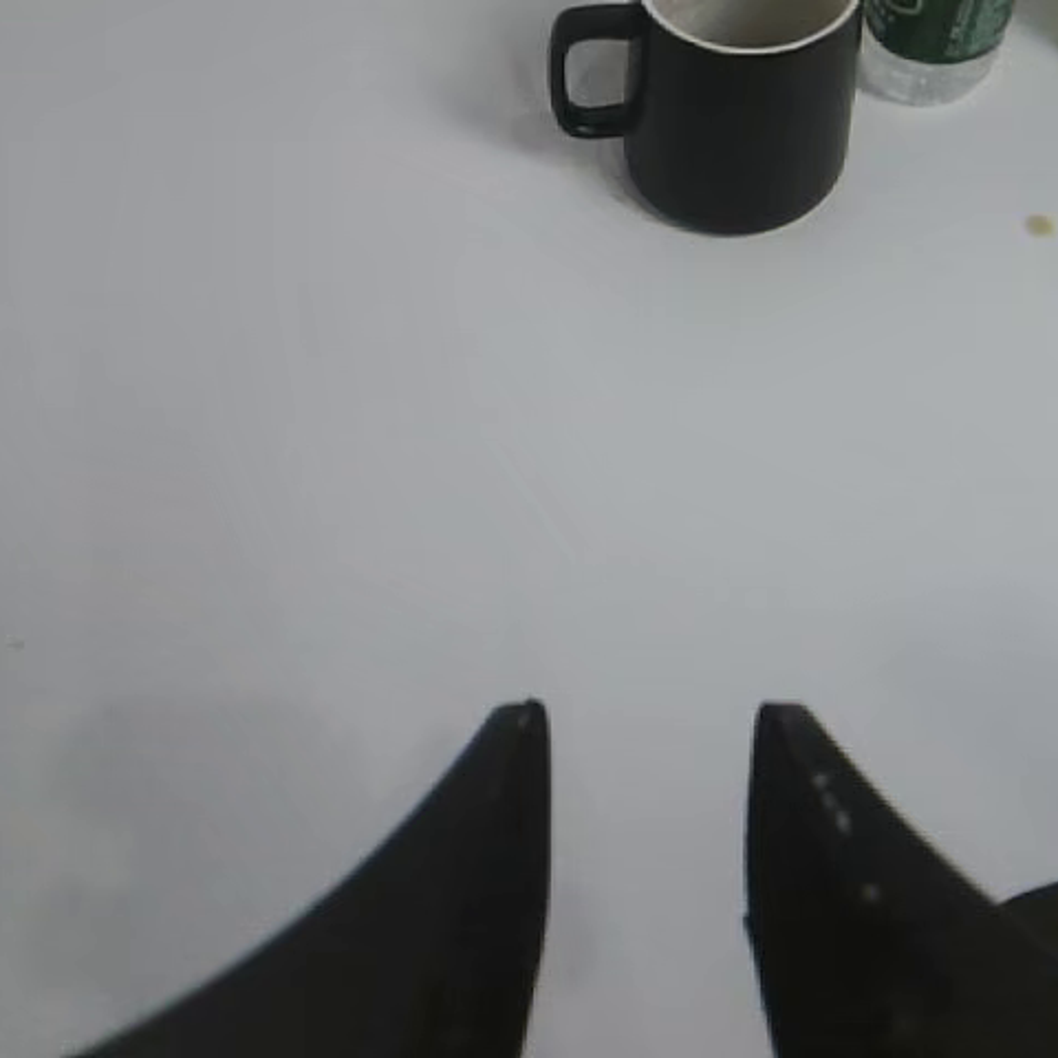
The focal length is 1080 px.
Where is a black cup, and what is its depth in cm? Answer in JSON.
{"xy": [724, 100], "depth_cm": 37.8}
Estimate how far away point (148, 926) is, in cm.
31.0
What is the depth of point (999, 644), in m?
0.344
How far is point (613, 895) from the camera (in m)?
0.311
